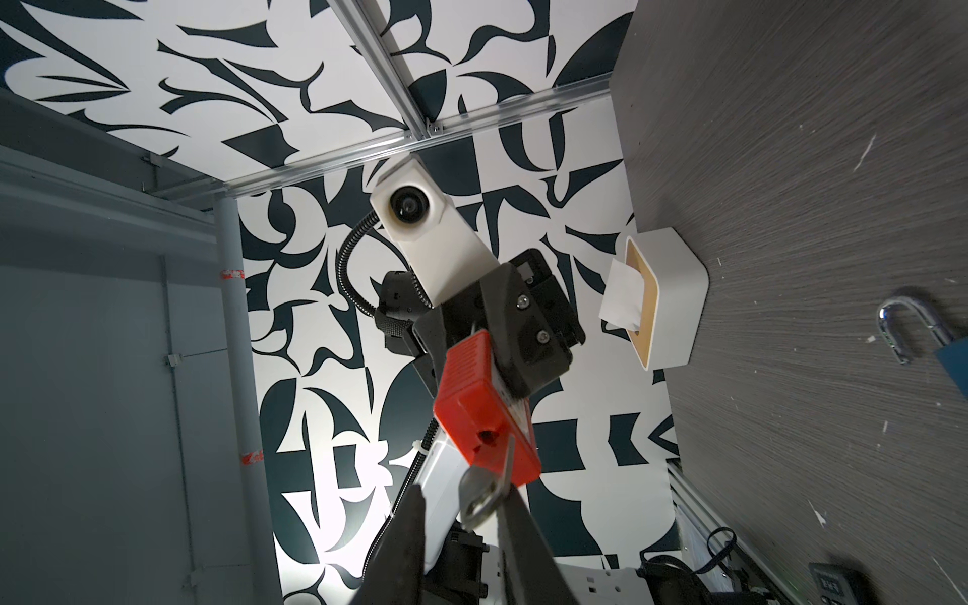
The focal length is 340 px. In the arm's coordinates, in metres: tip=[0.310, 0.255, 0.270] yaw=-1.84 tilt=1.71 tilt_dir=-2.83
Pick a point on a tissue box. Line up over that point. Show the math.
Tissue box: pixel (666, 303)
Spot straight below the gripper: (463, 499)
Gap right in the picture ≈ 0.338 m
Gap up in the picture ≈ -0.213 m (measured parallel to the ground, though from here the point appears above the landing spot)
Picture right, in the arm's axes = (cos(yaw), sin(yaw)) = (cos(-1.84), sin(-1.84)) = (-0.266, -0.964)
Picture up, in the arm's axes = (-sin(yaw), cos(yaw)) = (0.964, -0.266)
Move = gap right * picture right + gap up * picture up = 0.338 * (-0.266, -0.964) + (-0.213) * (0.964, -0.266) = (-0.295, -0.269) m
New position = tip + move = (0.310, 0.255) + (-0.295, -0.269) = (0.015, -0.014) m
Length of the move = sqrt((-0.295)^2 + (-0.269)^2) = 0.399 m
Lined up already (within 0.02 m)? 0.399 >= 0.02, so no
